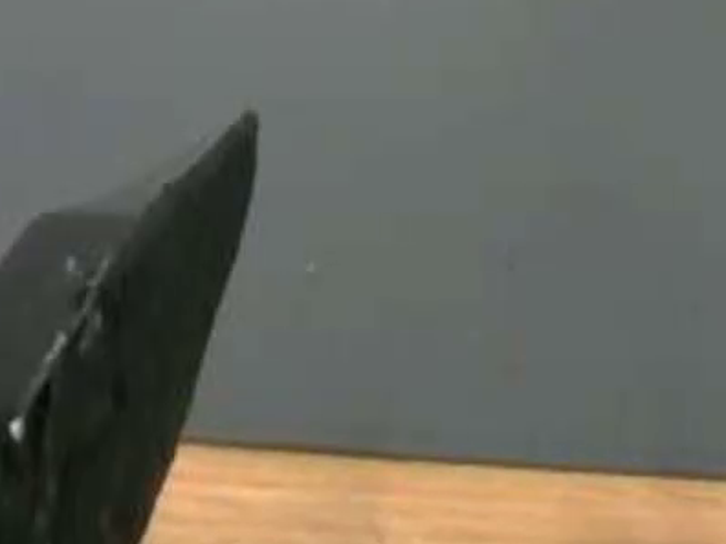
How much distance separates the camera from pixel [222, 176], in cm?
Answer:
12.2 cm
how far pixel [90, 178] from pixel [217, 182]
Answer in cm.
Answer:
13.7 cm
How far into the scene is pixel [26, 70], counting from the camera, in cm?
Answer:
28.4 cm
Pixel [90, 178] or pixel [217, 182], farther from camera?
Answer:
Pixel [90, 178]
